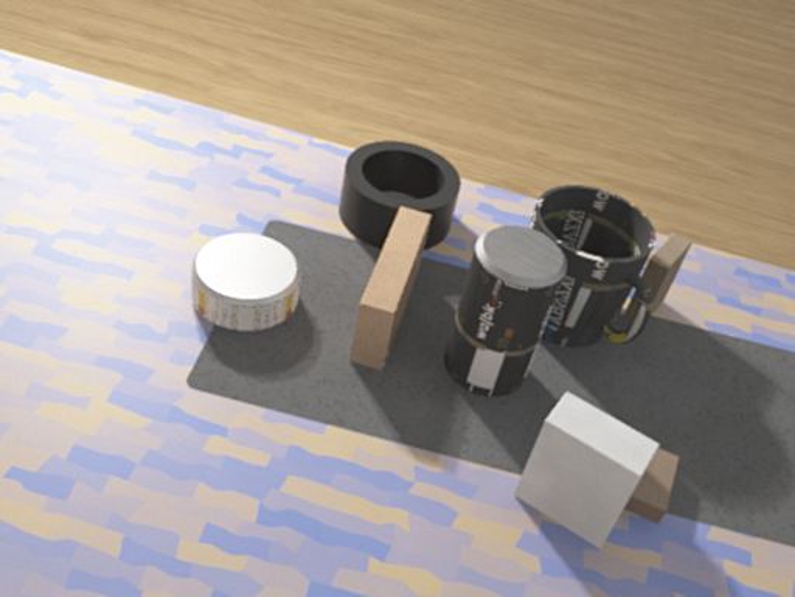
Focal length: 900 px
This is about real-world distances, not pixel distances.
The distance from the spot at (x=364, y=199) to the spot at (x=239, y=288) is 15 centimetres.
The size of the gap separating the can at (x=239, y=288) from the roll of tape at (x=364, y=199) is 9 centimetres.
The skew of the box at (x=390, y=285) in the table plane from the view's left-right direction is 76 deg.
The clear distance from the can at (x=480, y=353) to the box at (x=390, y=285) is 4 centimetres.
